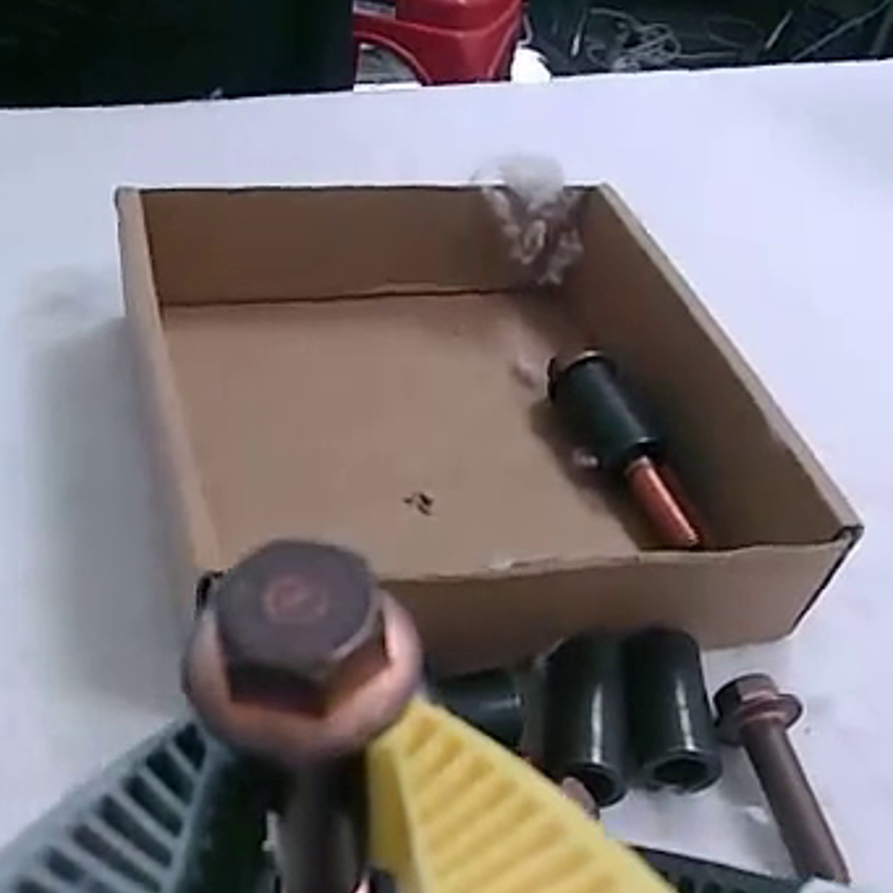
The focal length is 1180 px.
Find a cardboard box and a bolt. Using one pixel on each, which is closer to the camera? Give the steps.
Cardboard box: pixel (344, 341), depth ≈ 39.1 cm
Bolt: pixel (758, 713), depth ≈ 28.3 cm
Depths: 28.3 < 39.1
Closer: bolt
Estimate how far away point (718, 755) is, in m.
0.274
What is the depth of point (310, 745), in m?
0.111
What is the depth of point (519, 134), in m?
0.500
